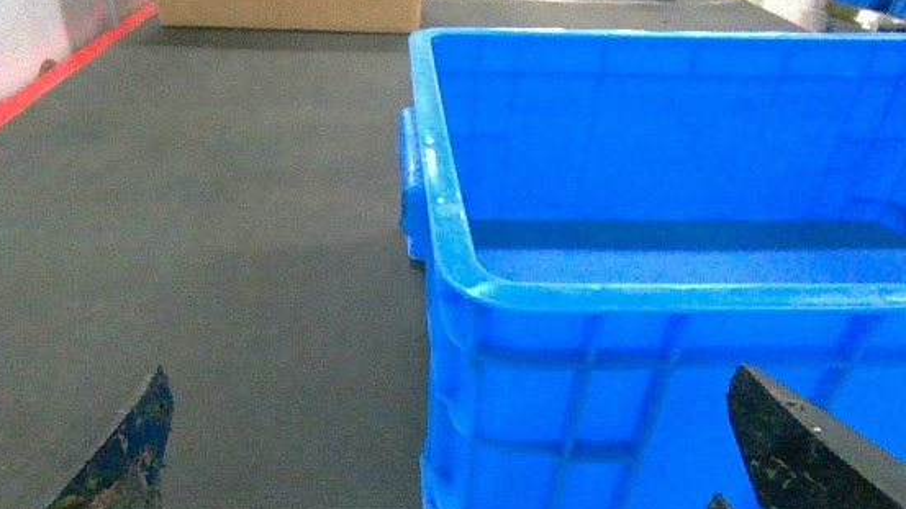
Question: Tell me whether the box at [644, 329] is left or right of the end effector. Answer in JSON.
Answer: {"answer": "right"}

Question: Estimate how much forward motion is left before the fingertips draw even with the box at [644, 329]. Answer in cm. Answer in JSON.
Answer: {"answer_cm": 10.1}

